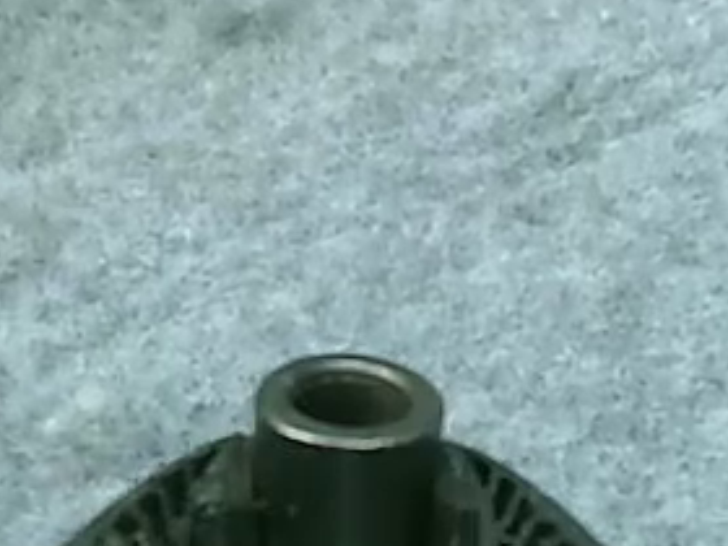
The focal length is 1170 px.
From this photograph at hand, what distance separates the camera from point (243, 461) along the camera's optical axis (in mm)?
120

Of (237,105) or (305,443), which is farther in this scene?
(237,105)

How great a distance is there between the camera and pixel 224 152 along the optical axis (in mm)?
190

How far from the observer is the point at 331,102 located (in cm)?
18.8

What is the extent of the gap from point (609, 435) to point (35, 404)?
0.09 m

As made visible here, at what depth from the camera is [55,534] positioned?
183 millimetres

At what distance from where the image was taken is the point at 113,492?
0.599ft

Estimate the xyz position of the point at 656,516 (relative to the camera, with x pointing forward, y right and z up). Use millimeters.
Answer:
(167, 42, -35)

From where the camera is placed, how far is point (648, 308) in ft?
0.57

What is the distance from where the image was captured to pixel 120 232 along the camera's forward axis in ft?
0.63

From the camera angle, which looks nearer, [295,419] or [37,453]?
[295,419]

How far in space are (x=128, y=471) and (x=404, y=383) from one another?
0.256 ft

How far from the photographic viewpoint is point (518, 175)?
0.591ft

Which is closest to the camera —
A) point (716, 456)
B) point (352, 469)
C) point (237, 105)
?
point (352, 469)

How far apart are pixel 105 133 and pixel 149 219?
0.02 meters

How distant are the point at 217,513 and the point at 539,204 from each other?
86 mm

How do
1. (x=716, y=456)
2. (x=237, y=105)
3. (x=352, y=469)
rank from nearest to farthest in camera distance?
(x=352, y=469) → (x=716, y=456) → (x=237, y=105)

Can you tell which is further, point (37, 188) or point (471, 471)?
point (37, 188)

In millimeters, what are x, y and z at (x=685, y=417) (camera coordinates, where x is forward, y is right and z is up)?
(168, 46, -21)

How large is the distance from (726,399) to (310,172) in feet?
0.24

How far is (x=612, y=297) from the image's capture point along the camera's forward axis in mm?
174

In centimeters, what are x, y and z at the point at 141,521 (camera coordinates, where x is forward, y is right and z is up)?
(10.8, -2.0, -2.3)

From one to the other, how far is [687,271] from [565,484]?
0.04 meters
